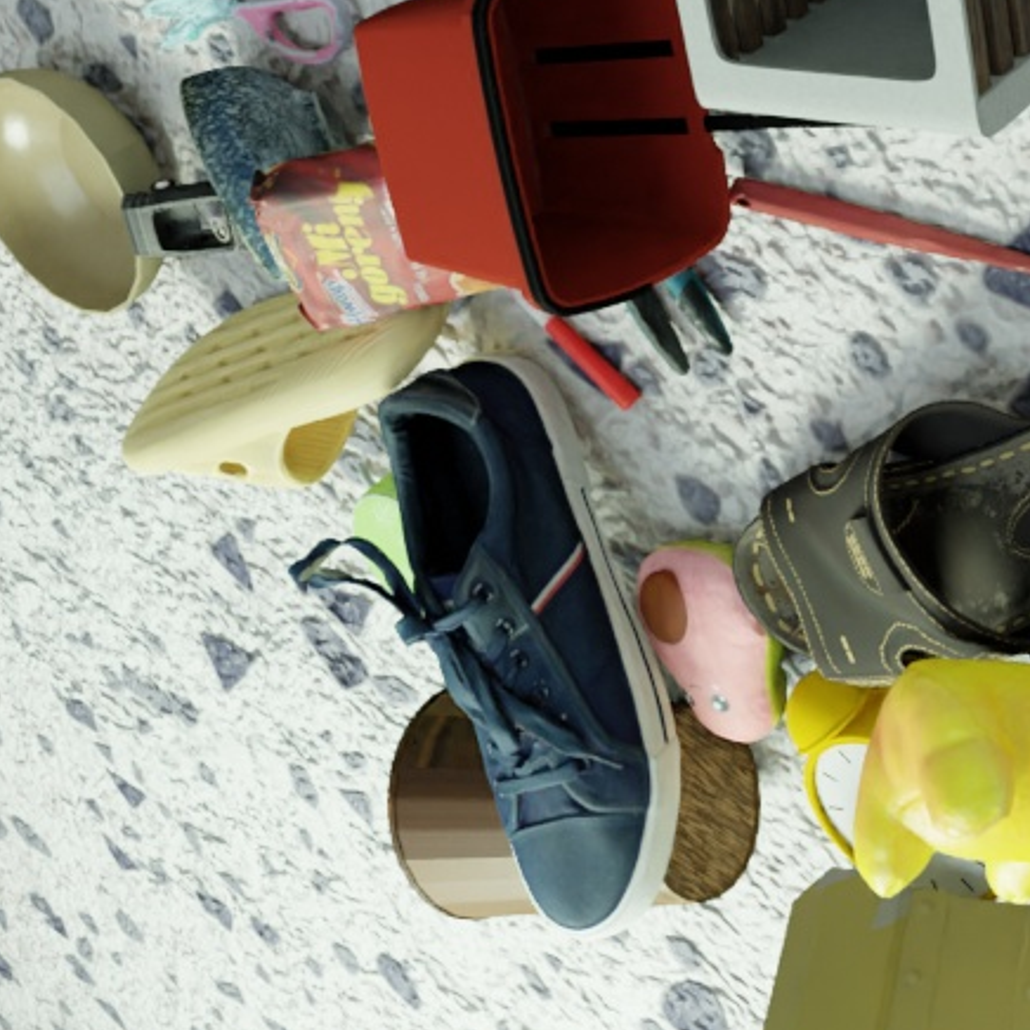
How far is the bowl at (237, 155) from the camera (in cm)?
109.1
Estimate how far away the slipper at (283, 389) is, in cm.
117.2
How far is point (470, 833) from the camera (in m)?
1.10
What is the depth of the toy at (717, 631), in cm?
107.4
